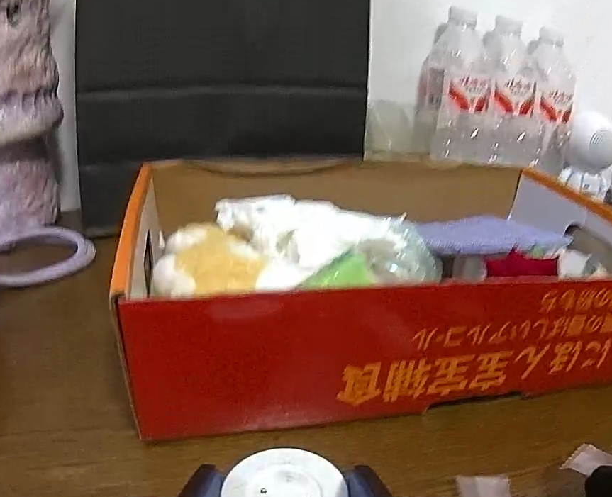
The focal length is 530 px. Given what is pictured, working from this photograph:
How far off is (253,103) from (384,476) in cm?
34.7

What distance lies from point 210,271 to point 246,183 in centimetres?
17.7

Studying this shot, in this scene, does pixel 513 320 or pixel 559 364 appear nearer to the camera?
pixel 513 320

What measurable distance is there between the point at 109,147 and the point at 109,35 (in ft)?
0.325

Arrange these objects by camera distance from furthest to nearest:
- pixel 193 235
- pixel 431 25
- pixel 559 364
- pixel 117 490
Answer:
pixel 431 25 > pixel 193 235 > pixel 559 364 > pixel 117 490

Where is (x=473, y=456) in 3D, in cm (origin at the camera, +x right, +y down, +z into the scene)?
(7.5, 8.9, 21.2)

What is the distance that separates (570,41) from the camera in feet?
2.015

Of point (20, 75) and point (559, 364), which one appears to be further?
point (20, 75)

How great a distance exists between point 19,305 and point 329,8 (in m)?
0.349

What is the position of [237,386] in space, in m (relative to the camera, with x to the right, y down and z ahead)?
(-0.028, 0.055, 0.208)

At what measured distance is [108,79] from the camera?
0.416 metres

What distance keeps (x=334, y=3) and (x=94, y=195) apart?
269mm

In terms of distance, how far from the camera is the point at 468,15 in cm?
54.2

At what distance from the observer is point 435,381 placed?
23.1 cm

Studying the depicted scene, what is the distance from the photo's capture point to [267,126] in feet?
1.526

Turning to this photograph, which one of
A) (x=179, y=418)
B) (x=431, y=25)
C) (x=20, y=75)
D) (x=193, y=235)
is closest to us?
(x=179, y=418)

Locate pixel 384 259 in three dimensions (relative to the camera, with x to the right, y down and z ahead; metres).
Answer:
(0.041, 0.005, 0.275)

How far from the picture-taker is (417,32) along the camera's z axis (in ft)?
1.898

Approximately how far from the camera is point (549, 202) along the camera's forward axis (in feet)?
1.387

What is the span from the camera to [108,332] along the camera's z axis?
0.988ft

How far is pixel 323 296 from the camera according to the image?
0.198 metres

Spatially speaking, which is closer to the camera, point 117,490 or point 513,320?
point 117,490

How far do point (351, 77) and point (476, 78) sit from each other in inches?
7.05
